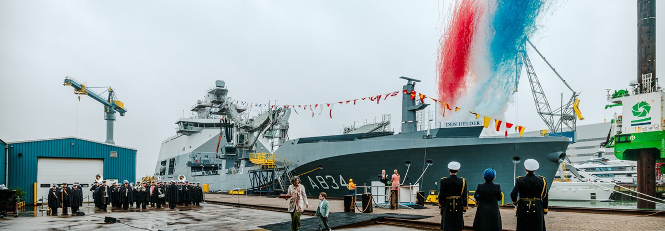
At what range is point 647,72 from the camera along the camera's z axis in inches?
832

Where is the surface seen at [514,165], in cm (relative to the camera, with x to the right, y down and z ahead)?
(633, 174, 1625)

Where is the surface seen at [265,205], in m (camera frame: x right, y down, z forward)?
(-2.27, 3.05, 15.82)

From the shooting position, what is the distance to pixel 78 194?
1452 centimetres

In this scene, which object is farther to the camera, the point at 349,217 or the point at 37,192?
the point at 37,192

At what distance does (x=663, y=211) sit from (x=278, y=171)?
16.4m

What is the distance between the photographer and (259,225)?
32.4ft

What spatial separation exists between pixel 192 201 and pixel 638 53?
20.7 meters

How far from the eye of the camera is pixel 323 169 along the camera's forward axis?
2052 cm

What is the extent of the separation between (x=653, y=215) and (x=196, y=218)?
1102cm

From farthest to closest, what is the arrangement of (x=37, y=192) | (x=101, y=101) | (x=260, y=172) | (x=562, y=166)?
(x=101, y=101) → (x=562, y=166) → (x=260, y=172) → (x=37, y=192)

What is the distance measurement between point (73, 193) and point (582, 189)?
101 feet

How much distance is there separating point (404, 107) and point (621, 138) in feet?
39.8

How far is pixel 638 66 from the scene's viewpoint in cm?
2147

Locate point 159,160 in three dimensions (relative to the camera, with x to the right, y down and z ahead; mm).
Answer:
(-16098, 4197, 43281)

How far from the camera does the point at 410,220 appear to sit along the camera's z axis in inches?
383

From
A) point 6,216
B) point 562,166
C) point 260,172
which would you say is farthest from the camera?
point 562,166

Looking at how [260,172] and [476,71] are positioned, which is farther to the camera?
[260,172]

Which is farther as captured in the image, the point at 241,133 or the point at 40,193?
the point at 241,133

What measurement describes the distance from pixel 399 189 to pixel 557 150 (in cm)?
623

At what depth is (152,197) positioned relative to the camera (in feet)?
58.4

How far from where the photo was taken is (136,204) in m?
18.0

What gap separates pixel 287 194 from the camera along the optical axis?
324 inches
